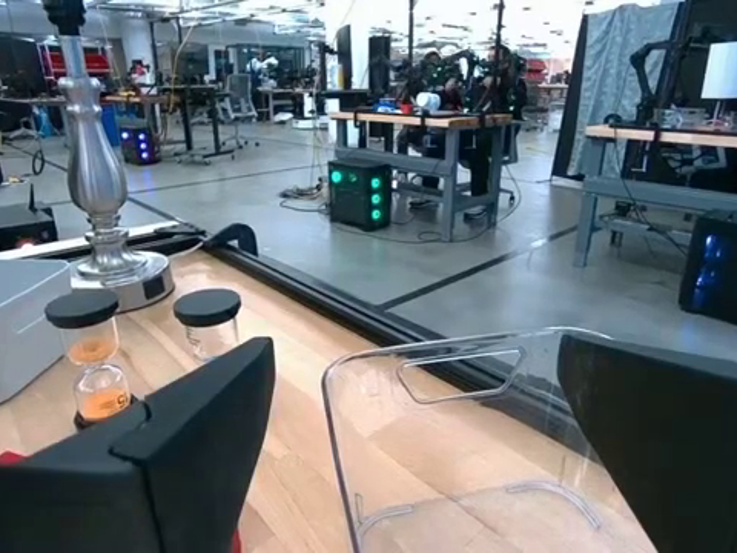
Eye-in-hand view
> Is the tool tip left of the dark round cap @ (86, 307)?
No.
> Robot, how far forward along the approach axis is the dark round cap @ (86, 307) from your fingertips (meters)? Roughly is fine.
Roughly 0.22 m.
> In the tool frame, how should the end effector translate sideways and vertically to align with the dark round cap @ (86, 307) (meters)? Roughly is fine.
Left: 0.21 m, down: 0.09 m.
